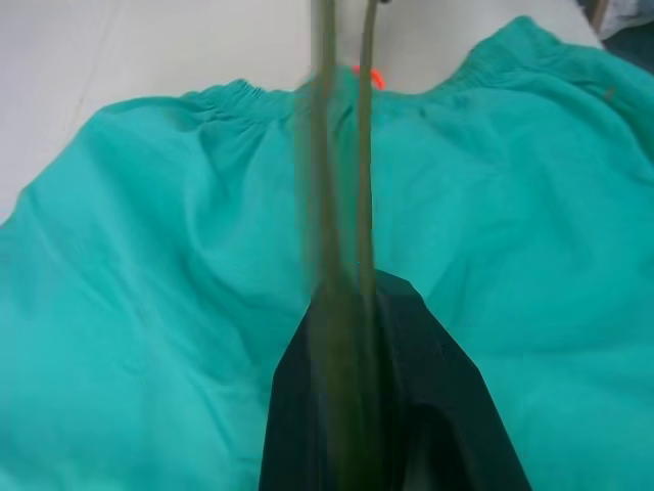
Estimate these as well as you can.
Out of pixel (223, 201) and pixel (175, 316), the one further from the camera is pixel (223, 201).
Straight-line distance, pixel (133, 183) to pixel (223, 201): 0.061m.
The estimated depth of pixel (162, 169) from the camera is 0.218m.
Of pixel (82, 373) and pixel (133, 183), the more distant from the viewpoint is pixel (133, 183).
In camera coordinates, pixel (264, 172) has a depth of 0.197m.
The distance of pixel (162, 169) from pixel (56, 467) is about 0.147m.
